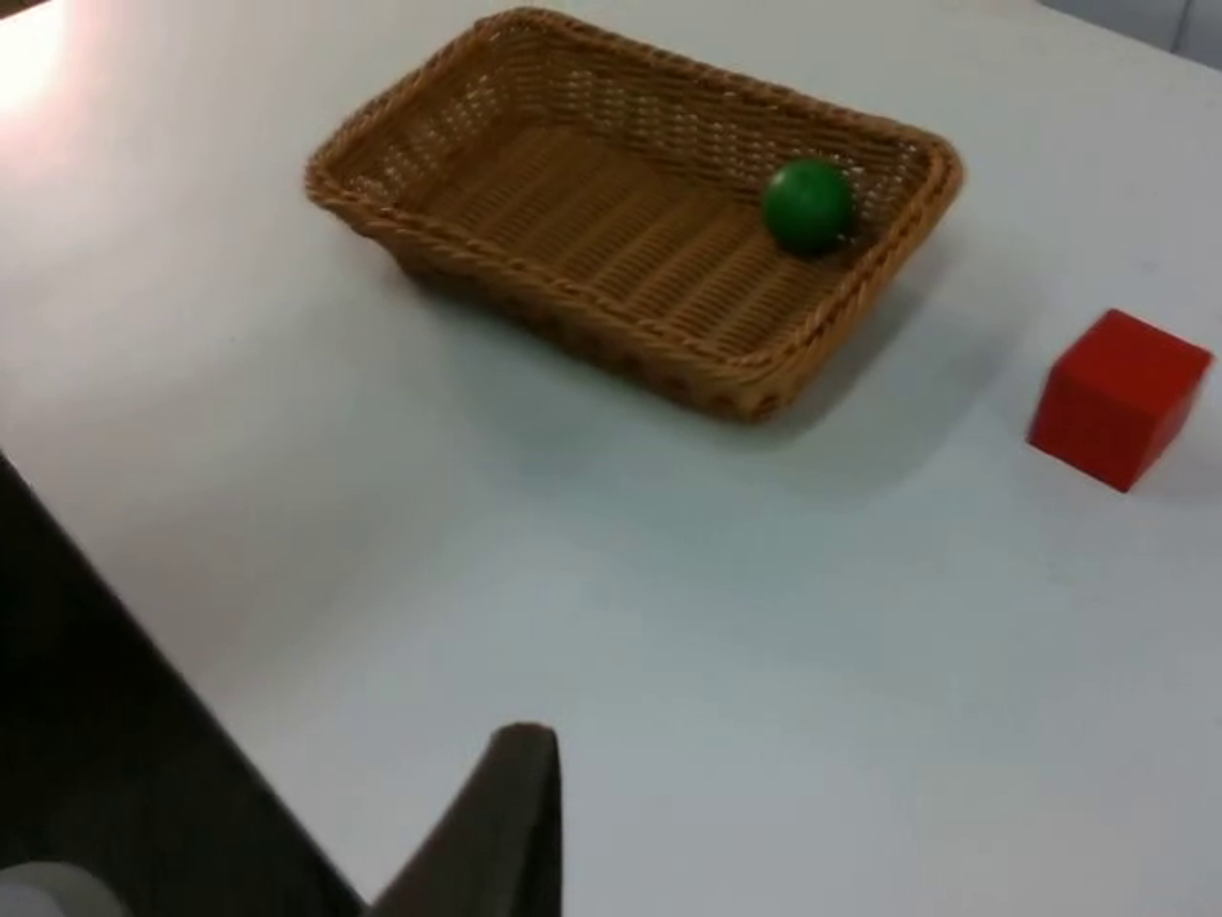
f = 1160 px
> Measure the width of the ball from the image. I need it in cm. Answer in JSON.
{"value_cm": 4.7}
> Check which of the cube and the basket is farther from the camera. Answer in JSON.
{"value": "basket"}
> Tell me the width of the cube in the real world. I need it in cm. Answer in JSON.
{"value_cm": 6.0}
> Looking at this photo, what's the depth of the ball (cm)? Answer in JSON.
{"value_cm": 57.0}
